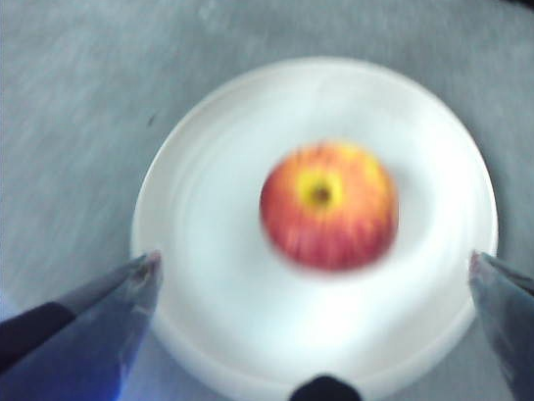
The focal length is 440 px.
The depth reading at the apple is 19.8 cm.
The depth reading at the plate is 8.7 cm.
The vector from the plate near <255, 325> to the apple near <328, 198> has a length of 11.4 cm.
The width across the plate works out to 20.2 cm.
